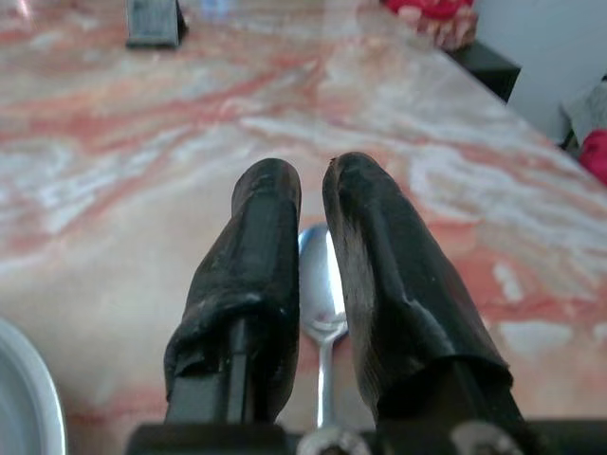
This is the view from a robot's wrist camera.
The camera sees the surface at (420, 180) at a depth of eleven inches.
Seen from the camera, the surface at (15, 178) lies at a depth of ten inches.
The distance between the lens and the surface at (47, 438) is four inches.
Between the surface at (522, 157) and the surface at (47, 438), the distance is thirteen inches.
